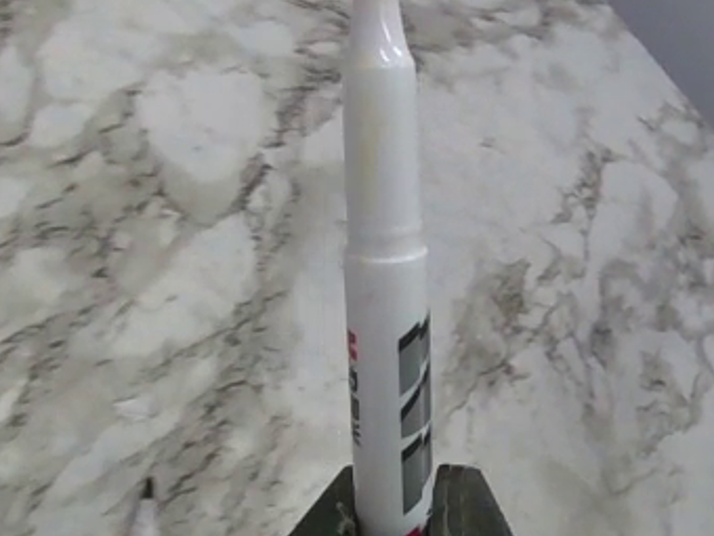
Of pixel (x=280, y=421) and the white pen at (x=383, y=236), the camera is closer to the white pen at (x=383, y=236).
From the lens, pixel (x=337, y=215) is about 35.1cm away.
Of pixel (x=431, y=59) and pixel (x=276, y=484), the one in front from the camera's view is pixel (x=276, y=484).
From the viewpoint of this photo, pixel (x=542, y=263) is 41.5cm away.
